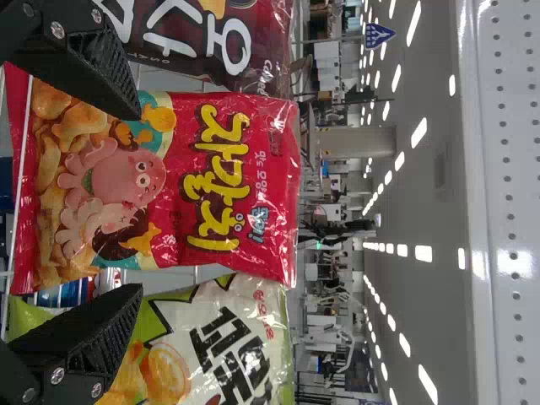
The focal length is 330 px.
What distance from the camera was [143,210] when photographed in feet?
0.867

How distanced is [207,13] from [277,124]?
111 mm

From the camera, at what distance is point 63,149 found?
255 millimetres

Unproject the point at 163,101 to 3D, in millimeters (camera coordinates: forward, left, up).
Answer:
(277, 92, 83)

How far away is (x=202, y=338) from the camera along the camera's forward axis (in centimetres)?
27.0

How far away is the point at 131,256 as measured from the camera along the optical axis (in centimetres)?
26.4

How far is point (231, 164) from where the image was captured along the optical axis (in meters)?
0.281

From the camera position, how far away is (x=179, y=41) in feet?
0.901

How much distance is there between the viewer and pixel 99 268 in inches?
10.22

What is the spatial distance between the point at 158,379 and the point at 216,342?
50 mm

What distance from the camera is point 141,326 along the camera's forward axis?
0.270m

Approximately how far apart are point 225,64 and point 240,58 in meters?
0.018

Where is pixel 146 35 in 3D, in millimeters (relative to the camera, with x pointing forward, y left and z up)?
(265, 102, 133)

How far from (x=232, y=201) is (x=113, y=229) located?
0.095 m

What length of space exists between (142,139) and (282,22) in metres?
0.192

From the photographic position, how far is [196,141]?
0.903 ft

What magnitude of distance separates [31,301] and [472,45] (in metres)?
0.435

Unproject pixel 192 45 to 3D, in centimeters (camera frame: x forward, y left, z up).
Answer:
(27.8, 6.8, 13.1)
